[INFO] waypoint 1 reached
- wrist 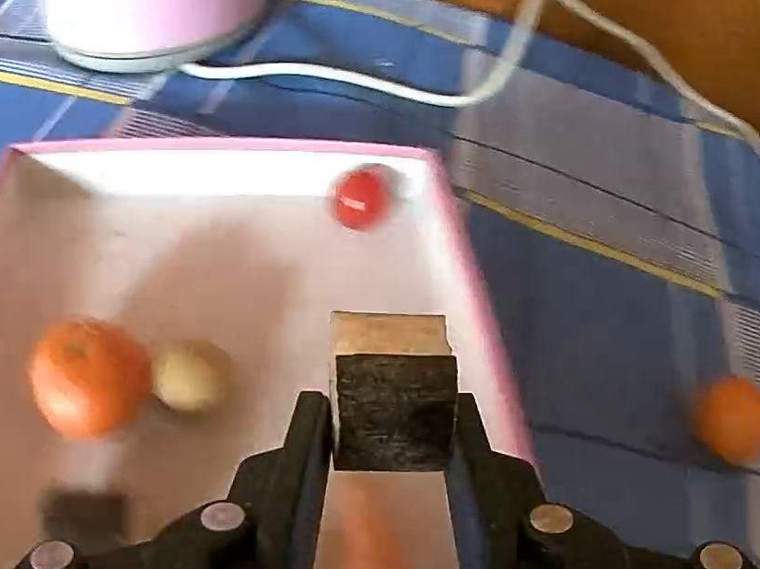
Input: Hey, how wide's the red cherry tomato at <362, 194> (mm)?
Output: 24
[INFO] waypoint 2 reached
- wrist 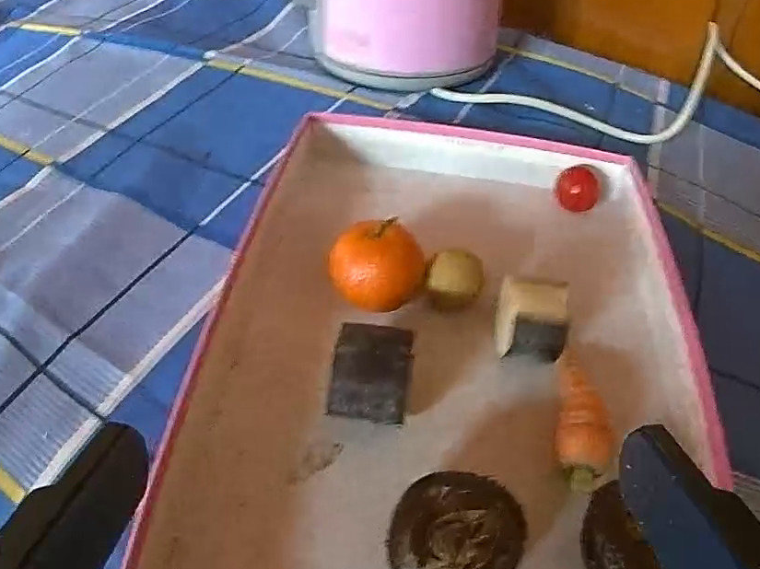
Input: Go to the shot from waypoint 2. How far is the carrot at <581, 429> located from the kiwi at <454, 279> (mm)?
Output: 82
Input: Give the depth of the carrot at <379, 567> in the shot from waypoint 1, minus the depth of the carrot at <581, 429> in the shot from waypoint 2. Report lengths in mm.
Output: -39
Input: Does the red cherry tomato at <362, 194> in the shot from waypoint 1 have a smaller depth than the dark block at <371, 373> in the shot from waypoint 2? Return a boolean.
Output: False
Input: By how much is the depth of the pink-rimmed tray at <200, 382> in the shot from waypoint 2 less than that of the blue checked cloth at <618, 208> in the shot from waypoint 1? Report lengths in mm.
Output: 119
